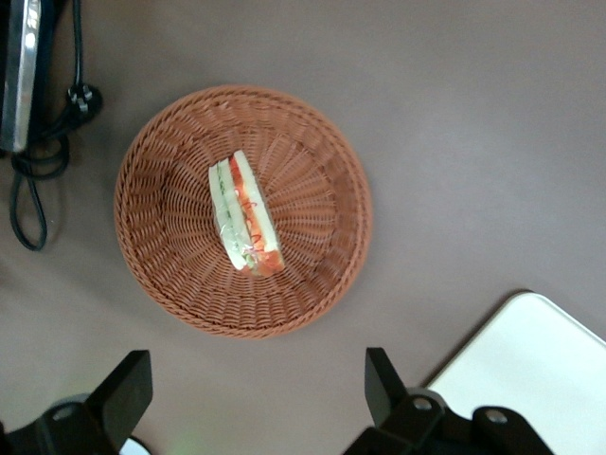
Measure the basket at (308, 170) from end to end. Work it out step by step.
True size ≈ 29.0 cm
Edges: (114, 201), (371, 221)
Size in the image = √((371 - 114)² + (221 - 201)²) = 258 px
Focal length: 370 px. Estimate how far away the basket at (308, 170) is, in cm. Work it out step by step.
Depth = focal length × true size / size in the image = 370 × 29.0 / 258 = 41.6 cm
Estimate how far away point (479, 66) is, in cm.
42.2
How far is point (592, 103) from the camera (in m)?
0.429
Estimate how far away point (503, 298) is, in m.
0.490
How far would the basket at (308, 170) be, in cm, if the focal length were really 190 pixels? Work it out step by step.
Depth = focal length × true size / size in the image = 190 × 29.0 / 258 = 21.4 cm
